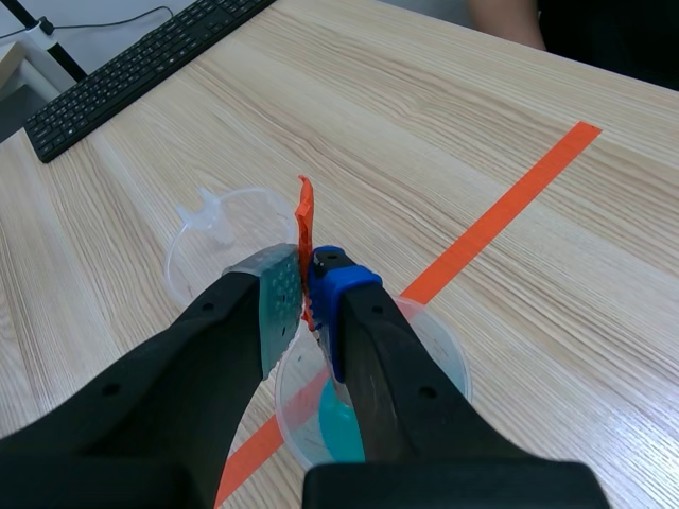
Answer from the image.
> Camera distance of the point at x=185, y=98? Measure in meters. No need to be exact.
~0.55 m
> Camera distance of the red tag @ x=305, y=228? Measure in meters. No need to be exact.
~0.13 m
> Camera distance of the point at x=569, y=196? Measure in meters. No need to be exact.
~0.32 m
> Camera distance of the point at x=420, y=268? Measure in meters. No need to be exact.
~0.32 m
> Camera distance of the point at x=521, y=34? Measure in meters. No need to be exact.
~0.54 m
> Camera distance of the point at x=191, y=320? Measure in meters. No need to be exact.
~0.08 m
